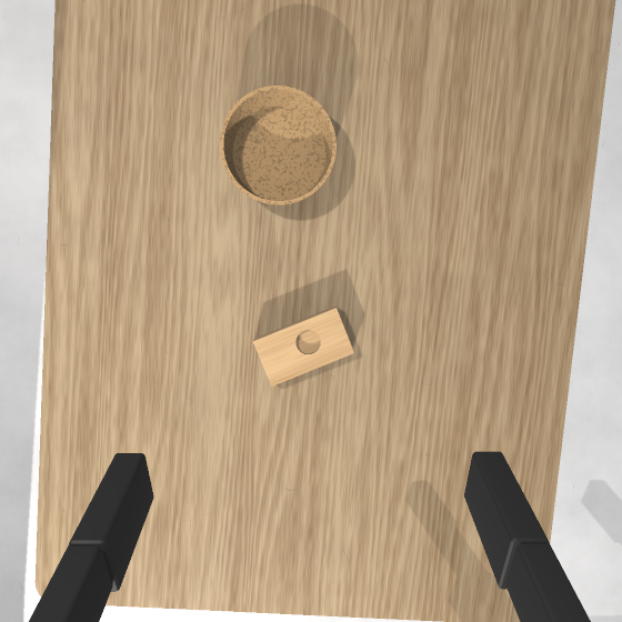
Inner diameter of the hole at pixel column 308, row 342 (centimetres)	1.9 centimetres
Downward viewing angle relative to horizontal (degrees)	85°
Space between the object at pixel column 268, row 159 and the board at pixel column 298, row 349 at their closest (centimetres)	8.5 centimetres
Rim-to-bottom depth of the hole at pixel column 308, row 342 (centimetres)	0.4 centimetres
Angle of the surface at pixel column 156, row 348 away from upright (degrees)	90°
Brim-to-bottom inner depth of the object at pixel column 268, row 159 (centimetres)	2.3 centimetres
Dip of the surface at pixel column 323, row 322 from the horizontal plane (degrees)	0°
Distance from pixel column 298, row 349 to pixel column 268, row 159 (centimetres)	14.8 centimetres
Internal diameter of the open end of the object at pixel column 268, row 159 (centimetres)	7.8 centimetres
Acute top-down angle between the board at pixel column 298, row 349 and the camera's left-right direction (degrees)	22°
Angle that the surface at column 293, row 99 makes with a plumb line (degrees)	9°
